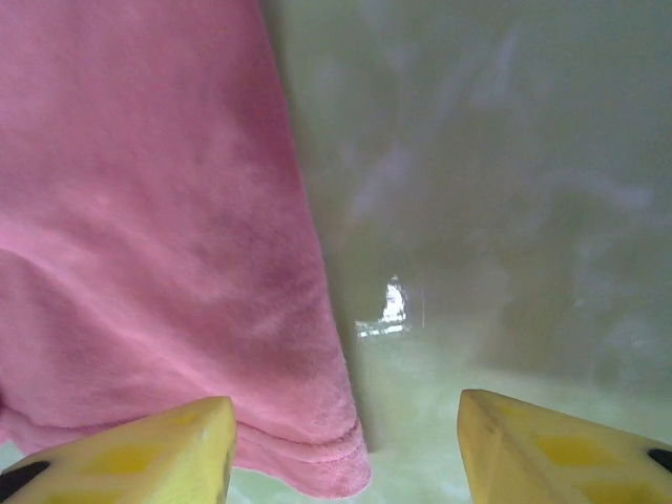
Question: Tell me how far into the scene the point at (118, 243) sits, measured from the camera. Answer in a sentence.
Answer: Seen from the camera, the point at (118, 243) lies at a depth of 0.115 m.

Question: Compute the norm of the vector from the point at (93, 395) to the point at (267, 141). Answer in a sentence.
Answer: The estimated distance from the point at (267, 141) to the point at (93, 395) is 0.108 m.

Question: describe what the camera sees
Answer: A soft pink cloth with a hemmed edge lies on the left of a shiny greenish surface, with two yellow gripper fingers at the bottom of the frame.

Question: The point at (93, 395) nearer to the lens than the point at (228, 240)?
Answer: nope

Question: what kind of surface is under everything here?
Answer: glossy, mottled green surface

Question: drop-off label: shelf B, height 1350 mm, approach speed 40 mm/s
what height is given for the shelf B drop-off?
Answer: 1350 mm

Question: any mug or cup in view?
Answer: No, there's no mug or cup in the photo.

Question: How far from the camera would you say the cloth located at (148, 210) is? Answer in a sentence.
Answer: In camera coordinates, the cloth located at (148, 210) has a depth of 0.112 m.

